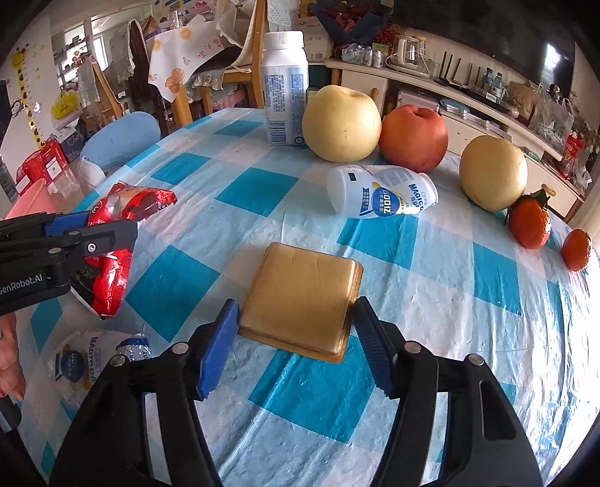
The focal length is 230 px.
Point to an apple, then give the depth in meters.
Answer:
(413, 137), 0.176 meters

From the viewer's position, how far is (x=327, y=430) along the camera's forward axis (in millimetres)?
83

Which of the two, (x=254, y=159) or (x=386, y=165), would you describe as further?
(x=254, y=159)

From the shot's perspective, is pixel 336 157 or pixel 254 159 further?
pixel 254 159

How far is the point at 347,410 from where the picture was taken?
0.09 meters

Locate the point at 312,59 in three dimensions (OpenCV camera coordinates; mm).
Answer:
(93, -1075, 1010)

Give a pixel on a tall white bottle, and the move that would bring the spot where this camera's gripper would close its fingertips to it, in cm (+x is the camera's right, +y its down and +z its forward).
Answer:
(285,82), offset (-1.2, -19.5, 5.6)

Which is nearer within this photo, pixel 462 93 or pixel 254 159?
pixel 254 159

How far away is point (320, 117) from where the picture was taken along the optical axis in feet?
0.60

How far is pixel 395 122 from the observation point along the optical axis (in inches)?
7.18

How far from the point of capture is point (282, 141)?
0.24m

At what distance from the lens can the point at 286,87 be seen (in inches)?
7.44

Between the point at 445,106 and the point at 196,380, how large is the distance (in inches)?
52.44

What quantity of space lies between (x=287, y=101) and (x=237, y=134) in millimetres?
101

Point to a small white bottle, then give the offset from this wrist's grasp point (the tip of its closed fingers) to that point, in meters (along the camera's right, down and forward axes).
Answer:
(383, 197), offset (0.058, -0.068, 0.017)

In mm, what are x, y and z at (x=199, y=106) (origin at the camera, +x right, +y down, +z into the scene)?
(-654, -930, 1249)

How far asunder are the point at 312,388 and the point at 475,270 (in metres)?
0.14

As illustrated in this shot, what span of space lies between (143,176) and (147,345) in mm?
211

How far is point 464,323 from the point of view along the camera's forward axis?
0.11 m

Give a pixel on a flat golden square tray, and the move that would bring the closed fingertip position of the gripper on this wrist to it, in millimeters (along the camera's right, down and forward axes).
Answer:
(300, 289), offset (1, -13, -10)

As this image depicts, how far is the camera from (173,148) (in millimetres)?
265

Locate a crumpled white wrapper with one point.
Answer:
[86, 360]
